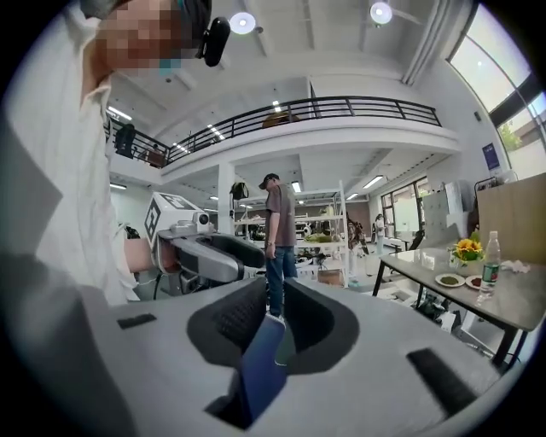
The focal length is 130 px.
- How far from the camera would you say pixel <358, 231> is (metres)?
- Approximately 2.834 metres.
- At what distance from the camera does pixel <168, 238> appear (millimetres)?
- I'd estimate 132 millimetres.
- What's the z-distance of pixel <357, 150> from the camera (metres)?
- That's 2.528 metres.
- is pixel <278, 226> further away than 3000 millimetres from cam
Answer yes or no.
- no
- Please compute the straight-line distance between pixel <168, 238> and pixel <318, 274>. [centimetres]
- It comes to 253.1 centimetres.
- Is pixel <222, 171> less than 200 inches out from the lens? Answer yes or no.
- yes
